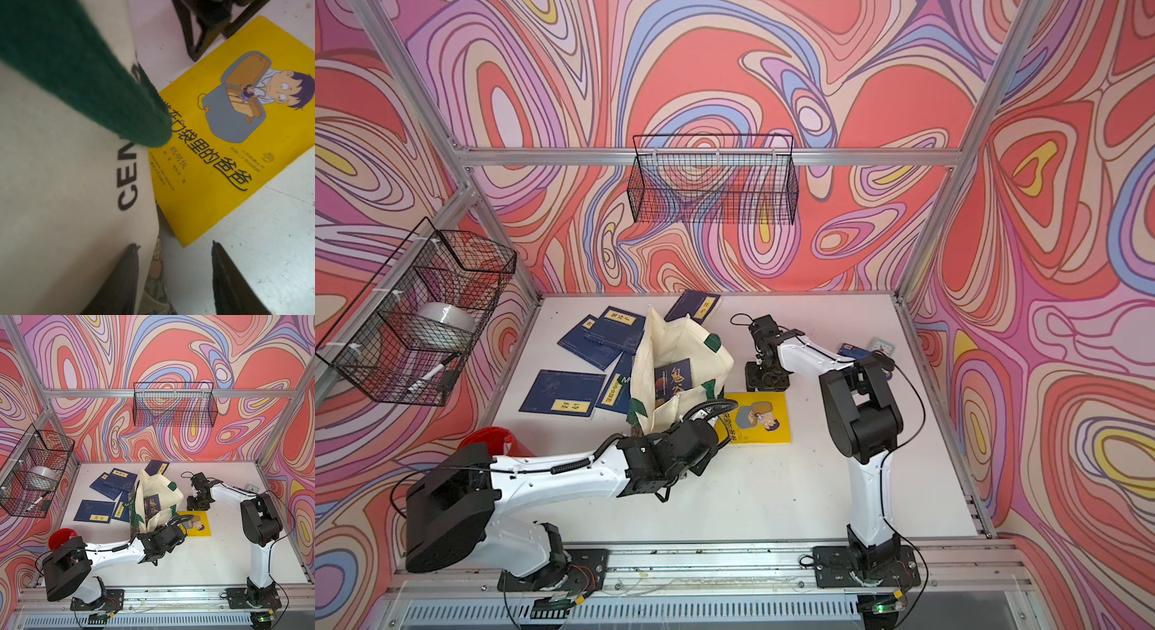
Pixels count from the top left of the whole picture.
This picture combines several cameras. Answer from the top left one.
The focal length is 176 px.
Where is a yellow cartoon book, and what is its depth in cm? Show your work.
Position in the image: (261, 136)
Opposite edges: (196, 63), (280, 171)
Apparent size = √((280 − 196)² + (171 − 63)²) = 137 px
Actual size ≈ 15.0 cm
Depth = focal length × actual size / apparent size = 176 × 15.0 / 137 = 19.3 cm
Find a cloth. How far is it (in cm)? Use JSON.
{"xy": [2, 163], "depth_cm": 5.1}
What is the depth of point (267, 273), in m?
0.148
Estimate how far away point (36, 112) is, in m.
0.055
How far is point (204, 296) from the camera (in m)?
0.153
